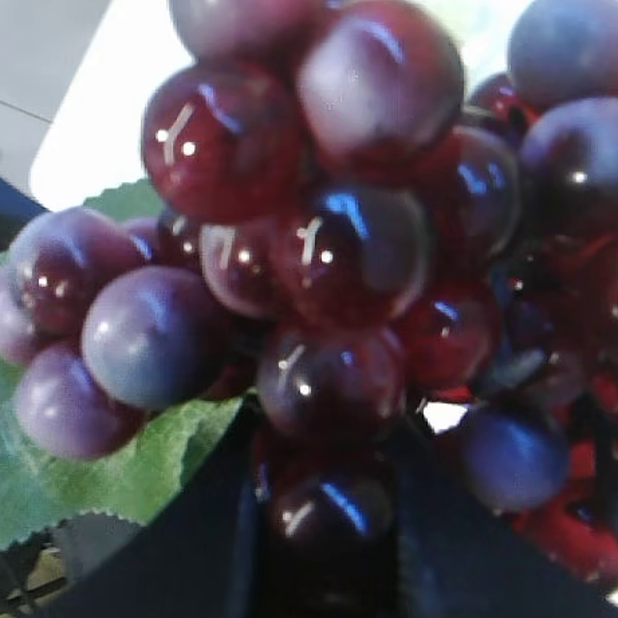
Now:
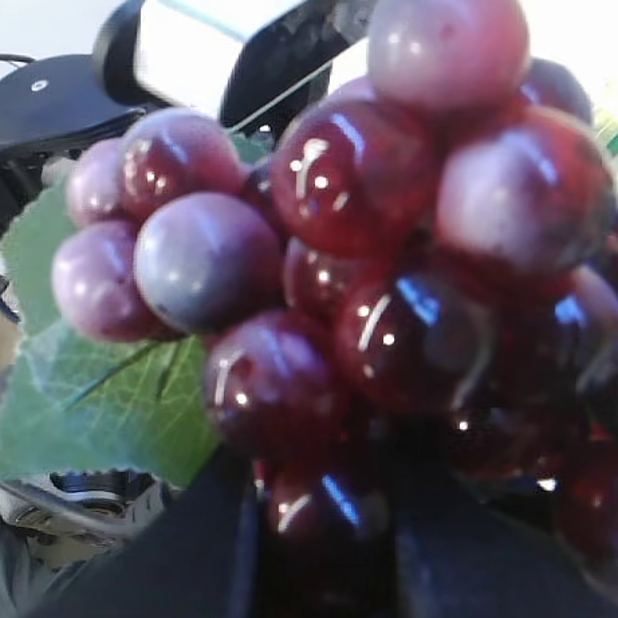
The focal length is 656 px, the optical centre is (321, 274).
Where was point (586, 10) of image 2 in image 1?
out of view
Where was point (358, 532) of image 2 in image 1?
moved
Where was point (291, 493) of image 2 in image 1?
moved
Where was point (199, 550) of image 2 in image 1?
on the gripper
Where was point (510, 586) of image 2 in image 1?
on the gripper
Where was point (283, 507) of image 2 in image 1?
moved
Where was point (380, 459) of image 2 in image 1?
on the gripper
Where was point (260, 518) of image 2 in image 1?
on the gripper
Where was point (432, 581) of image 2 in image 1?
on the gripper
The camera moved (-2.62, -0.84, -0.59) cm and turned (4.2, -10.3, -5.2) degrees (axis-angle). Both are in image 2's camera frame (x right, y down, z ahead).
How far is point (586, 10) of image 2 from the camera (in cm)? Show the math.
Match in image 1: out of view, so can't triangulate
Depth ≈ 49.8 cm
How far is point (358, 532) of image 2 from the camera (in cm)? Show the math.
Match in image 1: it moved, so can't triangulate
Depth ≈ 8.3 cm
